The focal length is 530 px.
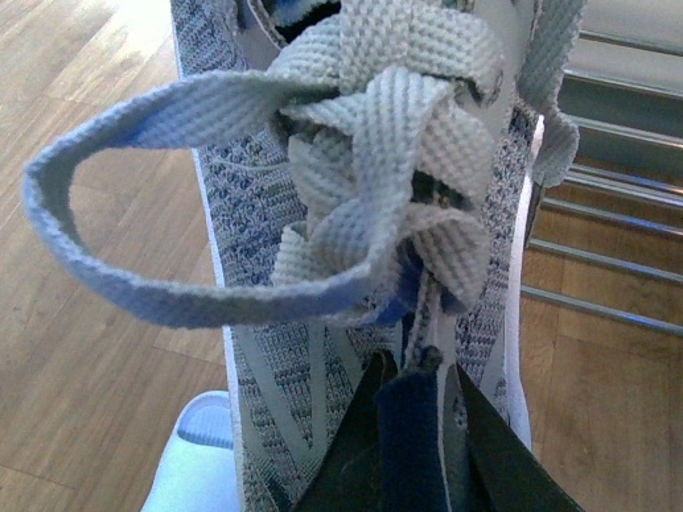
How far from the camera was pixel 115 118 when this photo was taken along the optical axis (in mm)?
65

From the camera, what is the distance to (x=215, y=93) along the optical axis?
6.6 centimetres

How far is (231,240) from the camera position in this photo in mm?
110

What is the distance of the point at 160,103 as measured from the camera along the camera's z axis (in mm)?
66

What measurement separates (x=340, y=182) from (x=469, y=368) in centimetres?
5.2

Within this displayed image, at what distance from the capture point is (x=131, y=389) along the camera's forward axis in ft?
1.682

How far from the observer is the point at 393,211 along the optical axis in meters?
0.062

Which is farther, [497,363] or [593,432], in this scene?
[593,432]

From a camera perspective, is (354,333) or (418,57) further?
(354,333)

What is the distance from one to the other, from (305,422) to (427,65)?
0.065 meters

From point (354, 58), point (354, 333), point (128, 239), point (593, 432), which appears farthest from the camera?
point (128, 239)

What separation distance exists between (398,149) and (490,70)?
1.9 centimetres

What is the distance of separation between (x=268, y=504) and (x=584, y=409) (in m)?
0.498

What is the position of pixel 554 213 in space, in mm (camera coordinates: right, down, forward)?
(259, -52, 631)

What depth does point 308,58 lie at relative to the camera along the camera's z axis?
0.226ft

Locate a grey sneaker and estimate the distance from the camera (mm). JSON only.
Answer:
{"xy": [371, 168], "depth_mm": 64}

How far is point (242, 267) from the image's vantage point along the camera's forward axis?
0.112m

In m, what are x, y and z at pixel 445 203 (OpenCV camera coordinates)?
(0.013, -0.007, 0.067)
